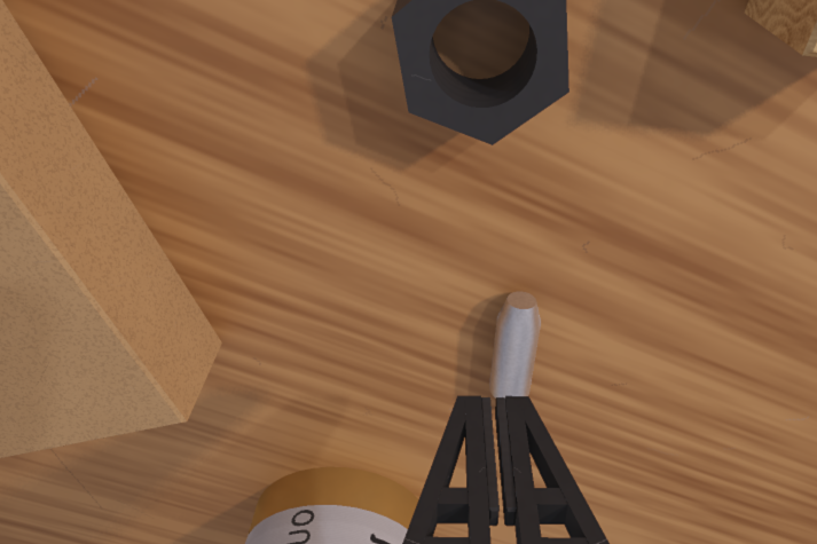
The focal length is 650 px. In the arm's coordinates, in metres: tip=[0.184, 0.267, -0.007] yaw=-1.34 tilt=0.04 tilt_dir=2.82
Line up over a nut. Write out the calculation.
Nut: at (488, 96)
Spot straight below the gripper: (483, 241)
Offset right in the picture ~ -0.001 m
Offset up in the picture ~ 0.042 m
Picture right, in the arm's axes = (cos(yaw), sin(yaw)) = (cos(-1.34), sin(-1.34)) = (0.229, -0.973)
Picture up, in the arm's axes = (-sin(yaw), cos(yaw)) = (0.973, 0.229)
Move = offset right * picture right + offset up * picture up = -0.001 * (0.229, -0.973) + 0.042 * (0.973, 0.229) = (0.041, 0.011) m
Goal = tip + move = (0.184, 0.267) + (0.041, 0.011) = (0.225, 0.278) m
Length of the move = sqrt(0.041**2 + 0.011**2) = 0.042 m
Already lined up (within 0.02 m)? 0.042 >= 0.02, so no
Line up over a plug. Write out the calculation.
Plug: at (515, 346)
Spot straight below the gripper: (483, 241)
Offset right in the picture ~ 0.008 m
Offset up in the picture ~ -0.026 m
Picture right, in the arm's axes = (cos(yaw), sin(yaw)) = (cos(-1.34), sin(-1.34)) = (0.229, -0.973)
Picture up, in the arm's axes = (-sin(yaw), cos(yaw)) = (0.973, 0.229)
Move = offset right * picture right + offset up * picture up = 0.008 * (0.229, -0.973) + (-0.026) * (0.973, 0.229) = (-0.023, -0.014) m
Goal = tip + move = (0.184, 0.267) + (-0.023, -0.014) = (0.161, 0.253) m
Length of the move = sqrt((-0.023)**2 + (-0.014)**2) = 0.027 m
Already lined up (within 0.02 m)? 0.027 >= 0.02, so no
